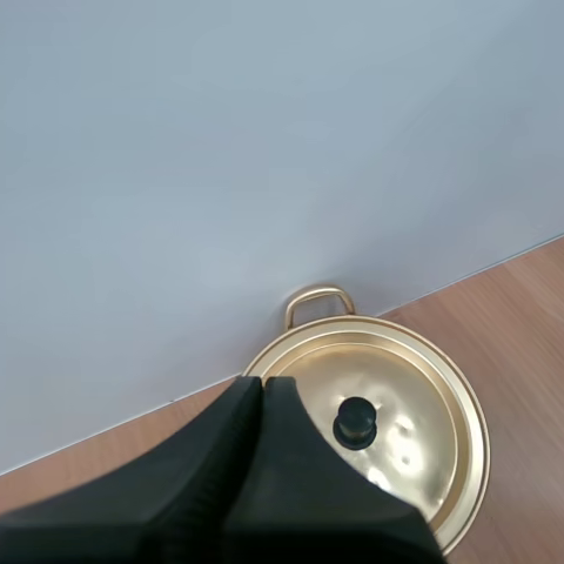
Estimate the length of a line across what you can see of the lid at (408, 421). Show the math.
Actual span ≈ 17.4 cm
Opposite edges: (286, 311), (484, 490)
Span in the image = sqrt((484 - 286)^2 + (490 - 311)^2) = 267 px
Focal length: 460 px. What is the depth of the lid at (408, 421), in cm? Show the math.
Distance = focal length * actual span / span in the image = 460 * 17.4 / 267 = 30.0 cm
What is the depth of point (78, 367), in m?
0.295
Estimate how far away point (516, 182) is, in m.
0.360
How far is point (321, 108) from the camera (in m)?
0.222
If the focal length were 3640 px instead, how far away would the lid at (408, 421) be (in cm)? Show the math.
Distance = focal length * actual span / span in the image = 3640 * 17.4 / 267 = 237.2 cm
